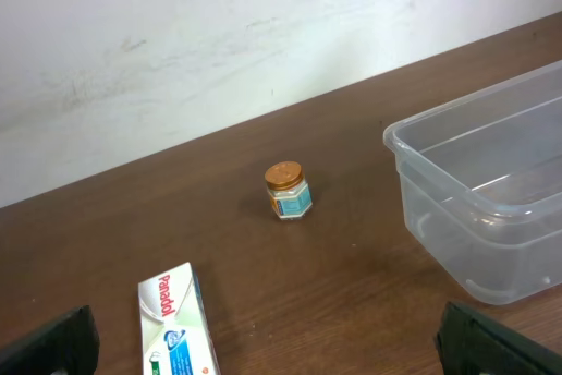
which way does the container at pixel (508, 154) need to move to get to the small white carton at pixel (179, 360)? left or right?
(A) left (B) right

(A) left

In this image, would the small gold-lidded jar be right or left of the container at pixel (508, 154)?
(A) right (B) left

(B) left

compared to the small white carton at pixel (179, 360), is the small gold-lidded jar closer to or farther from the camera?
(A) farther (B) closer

(A) farther

